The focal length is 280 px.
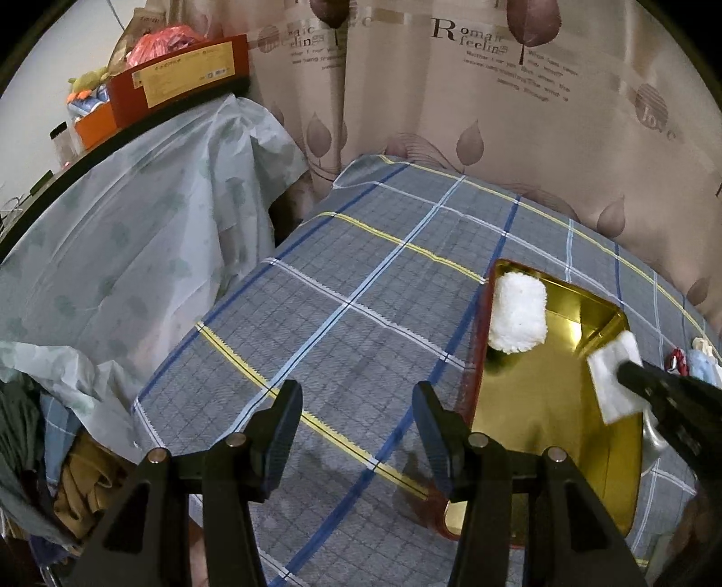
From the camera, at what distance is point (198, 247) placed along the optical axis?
1.816ft

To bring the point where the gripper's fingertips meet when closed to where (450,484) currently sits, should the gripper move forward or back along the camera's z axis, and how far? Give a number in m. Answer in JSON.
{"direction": "back", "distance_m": 0.065}

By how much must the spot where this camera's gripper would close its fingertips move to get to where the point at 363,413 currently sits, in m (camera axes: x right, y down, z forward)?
(0.006, 0.042, 0.069)

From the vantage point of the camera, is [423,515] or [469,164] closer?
[423,515]

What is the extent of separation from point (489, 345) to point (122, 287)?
27.04 inches

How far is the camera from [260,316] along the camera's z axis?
0.26 meters

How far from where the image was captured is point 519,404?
19.7cm

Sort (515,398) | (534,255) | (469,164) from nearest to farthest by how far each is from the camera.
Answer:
(515,398)
(534,255)
(469,164)

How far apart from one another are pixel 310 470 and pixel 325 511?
33 millimetres

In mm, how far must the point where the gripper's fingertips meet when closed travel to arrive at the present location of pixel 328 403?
85

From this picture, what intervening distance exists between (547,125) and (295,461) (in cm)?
52.1

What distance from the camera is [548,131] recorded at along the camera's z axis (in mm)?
277

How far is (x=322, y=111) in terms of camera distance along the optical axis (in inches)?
15.05

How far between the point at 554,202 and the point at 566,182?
46mm

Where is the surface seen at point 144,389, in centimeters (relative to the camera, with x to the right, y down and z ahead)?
(-20.9, 7.7, 20.6)

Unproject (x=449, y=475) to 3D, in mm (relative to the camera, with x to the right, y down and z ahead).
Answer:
(27, 47, 67)

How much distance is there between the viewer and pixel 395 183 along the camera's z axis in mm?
404

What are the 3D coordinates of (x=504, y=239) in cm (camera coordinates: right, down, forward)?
(19.6, -9.4, 32.0)

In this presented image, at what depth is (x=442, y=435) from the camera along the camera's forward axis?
3.11 inches

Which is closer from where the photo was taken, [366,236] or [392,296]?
[392,296]

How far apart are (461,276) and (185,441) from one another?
312 mm

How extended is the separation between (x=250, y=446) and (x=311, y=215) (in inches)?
13.78

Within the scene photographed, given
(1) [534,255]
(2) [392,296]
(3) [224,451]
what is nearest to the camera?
(3) [224,451]

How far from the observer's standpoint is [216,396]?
0.672 ft

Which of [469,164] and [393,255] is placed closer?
[393,255]

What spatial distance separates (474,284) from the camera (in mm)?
277

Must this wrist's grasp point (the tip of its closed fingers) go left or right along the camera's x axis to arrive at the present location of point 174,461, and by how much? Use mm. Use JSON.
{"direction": "left", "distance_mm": 59}
